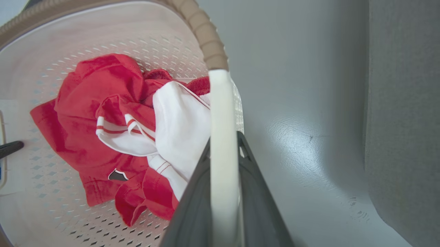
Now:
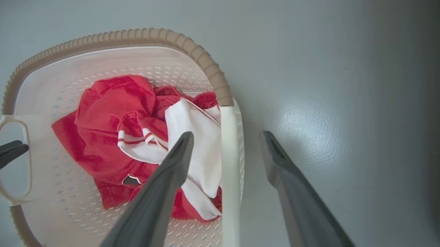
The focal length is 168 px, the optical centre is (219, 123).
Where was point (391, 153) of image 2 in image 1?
[345, 113]
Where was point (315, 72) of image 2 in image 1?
[305, 63]
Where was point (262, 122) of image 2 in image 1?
[269, 90]
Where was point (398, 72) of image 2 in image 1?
[352, 67]
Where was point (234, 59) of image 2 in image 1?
[256, 50]
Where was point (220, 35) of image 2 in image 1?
[249, 34]
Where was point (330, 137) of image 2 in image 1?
[310, 102]
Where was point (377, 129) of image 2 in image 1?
[337, 98]
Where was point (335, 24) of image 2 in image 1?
[319, 37]
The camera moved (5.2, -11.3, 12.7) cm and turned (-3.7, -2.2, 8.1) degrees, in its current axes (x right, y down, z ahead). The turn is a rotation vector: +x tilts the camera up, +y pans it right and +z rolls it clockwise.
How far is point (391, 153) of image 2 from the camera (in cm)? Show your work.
In image 1: (345, 113)
Lens distortion: too large to triangulate
Depth by eye ≈ 19.1 cm
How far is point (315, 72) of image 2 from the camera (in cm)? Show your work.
In image 1: (305, 63)
Lens distortion: small
Without the rotation = (305, 63) rotated by (3.7, 2.2, -8.1) degrees = (305, 36)
Disparity in y = 36 - 72 = -36 px
Pixels from centre = 36 - 123 = -87 px
Depth = (focal length · move down - pixels from centre · move ahead) / disparity = (168 · (-11.3) - (-87) · 12.7) / (-36) = (-1898.4 - (-1104.9)) / (-36) = -793.5 / (-36) = 22.0 cm
